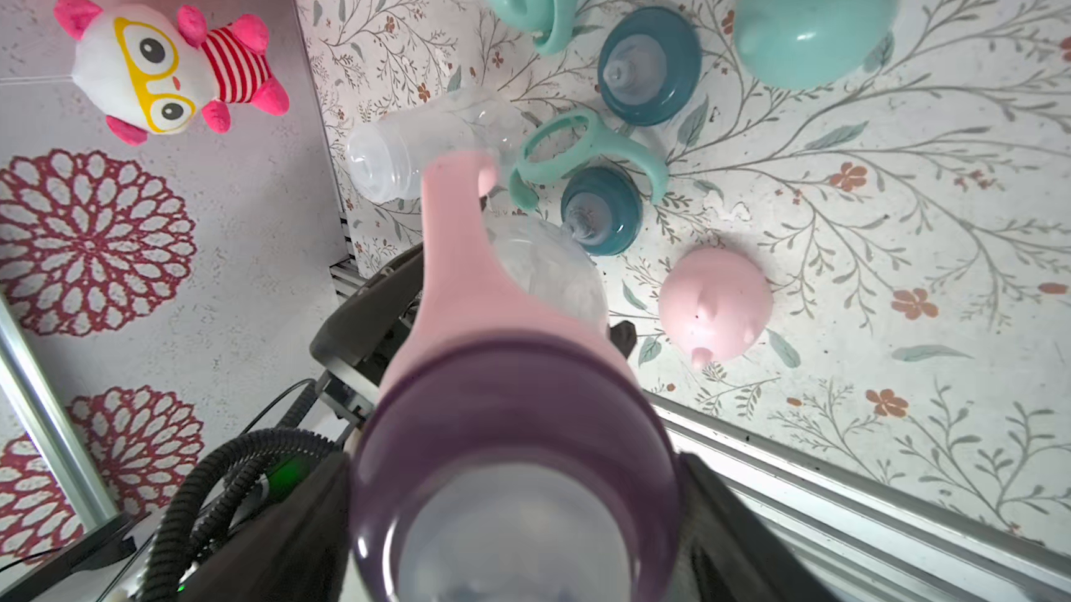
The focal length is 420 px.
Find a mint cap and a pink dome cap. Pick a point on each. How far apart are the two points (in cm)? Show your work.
Mint cap: pixel (816, 0), depth ≈ 17.9 cm
Pink dome cap: pixel (714, 304), depth ≈ 25.4 cm
Gap across the image ≈ 13.3 cm
Depth gap = 25.4 - 17.9 = 7.5 cm
Straight-line distance = sqrt(gap across the image^2 + depth gap^2) = sqrt(13.3^2 + 7.5^2) = 15.3 cm
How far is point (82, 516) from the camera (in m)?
0.507
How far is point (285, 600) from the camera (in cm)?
7.5
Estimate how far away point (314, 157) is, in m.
0.688
